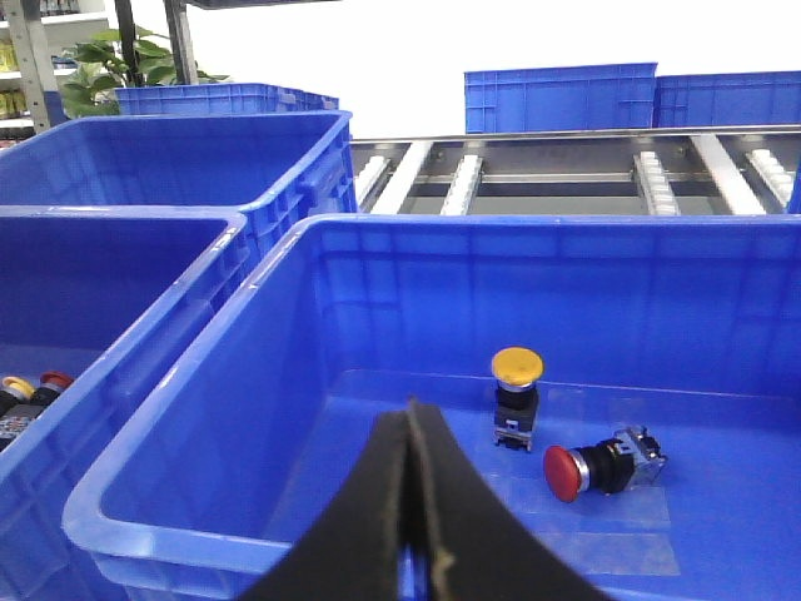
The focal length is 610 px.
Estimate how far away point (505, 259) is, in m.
0.493
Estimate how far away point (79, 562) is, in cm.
33.9
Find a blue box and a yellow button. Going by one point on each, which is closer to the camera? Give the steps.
Blue box: at (605, 97), depth ≈ 142.3 cm
Yellow button: at (518, 366), depth ≈ 46.0 cm
Comparison: 46.0 < 142.3
Answer: yellow button
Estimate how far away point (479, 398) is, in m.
0.544
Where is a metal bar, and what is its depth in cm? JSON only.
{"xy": [739, 194], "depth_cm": 84.0}
